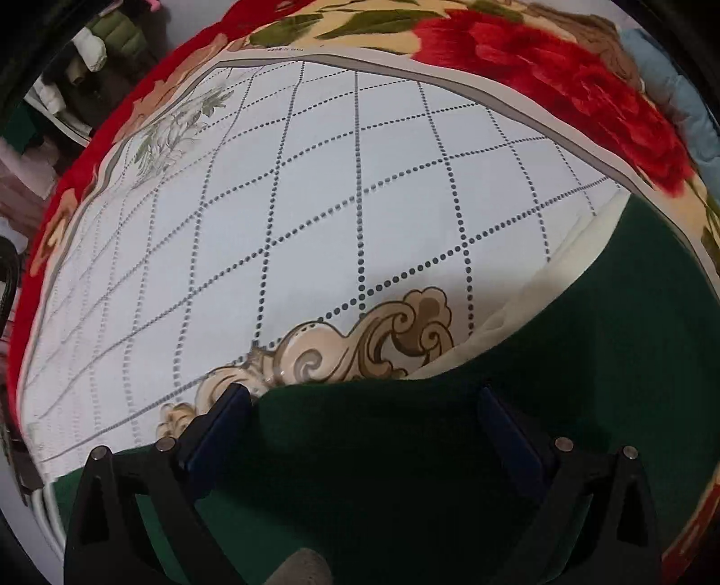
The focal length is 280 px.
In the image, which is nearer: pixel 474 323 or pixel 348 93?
pixel 474 323

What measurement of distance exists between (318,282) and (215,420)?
0.089m

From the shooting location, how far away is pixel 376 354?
0.133 metres

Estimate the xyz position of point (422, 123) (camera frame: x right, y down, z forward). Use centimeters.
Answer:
(4.2, -13.5, 17.3)

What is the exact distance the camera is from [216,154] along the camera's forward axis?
7.25 inches

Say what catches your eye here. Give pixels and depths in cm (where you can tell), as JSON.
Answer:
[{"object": "green garment", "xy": [563, 360]}, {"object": "white sheet", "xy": [315, 203], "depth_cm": 15.9}, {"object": "red floral blanket", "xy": [540, 81]}]

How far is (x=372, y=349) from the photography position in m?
0.133

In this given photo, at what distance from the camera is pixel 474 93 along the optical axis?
0.184 metres

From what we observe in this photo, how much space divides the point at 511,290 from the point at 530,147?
13.0cm

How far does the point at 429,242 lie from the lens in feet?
0.480

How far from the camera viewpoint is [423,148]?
0.165m

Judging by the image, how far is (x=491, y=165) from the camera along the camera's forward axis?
0.520ft

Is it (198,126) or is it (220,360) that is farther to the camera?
(198,126)

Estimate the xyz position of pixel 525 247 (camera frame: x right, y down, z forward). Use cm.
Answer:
(9.4, -3.2, 14.0)

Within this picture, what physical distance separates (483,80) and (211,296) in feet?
1.016

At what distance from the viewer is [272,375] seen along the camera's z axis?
0.134 m

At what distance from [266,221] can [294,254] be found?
0.033m
